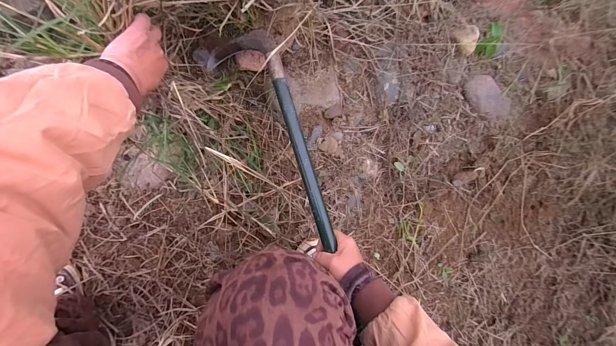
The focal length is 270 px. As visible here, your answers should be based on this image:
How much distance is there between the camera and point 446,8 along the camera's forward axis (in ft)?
2.02

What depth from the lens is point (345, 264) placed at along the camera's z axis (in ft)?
1.34

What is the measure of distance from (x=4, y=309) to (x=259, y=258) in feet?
0.52

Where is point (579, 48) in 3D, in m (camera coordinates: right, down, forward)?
(0.651, -0.298, 0.658)

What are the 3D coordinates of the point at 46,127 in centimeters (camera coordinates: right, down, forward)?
(-16.8, -2.9, 17.6)

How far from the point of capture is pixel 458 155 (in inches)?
25.67

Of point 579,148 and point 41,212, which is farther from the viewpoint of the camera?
point 579,148

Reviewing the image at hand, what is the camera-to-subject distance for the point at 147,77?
358 millimetres

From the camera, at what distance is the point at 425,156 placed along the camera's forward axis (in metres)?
0.64

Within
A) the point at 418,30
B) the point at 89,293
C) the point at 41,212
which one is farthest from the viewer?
the point at 418,30

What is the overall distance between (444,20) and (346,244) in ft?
1.82

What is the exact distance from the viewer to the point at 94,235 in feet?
1.75

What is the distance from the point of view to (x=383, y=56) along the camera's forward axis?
1.934 ft

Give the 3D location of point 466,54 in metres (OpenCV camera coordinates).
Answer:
(0.360, -0.268, 0.623)

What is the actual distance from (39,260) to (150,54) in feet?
0.98

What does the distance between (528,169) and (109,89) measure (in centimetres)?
83.4

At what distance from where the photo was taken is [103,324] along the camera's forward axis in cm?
50.0

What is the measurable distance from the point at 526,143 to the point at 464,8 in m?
0.36

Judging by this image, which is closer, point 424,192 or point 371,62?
point 371,62

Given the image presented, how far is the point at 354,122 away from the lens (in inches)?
23.22

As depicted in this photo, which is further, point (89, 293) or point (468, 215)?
point (468, 215)

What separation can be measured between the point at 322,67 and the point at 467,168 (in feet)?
1.40

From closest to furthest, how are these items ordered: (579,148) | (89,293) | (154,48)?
1. (154,48)
2. (89,293)
3. (579,148)
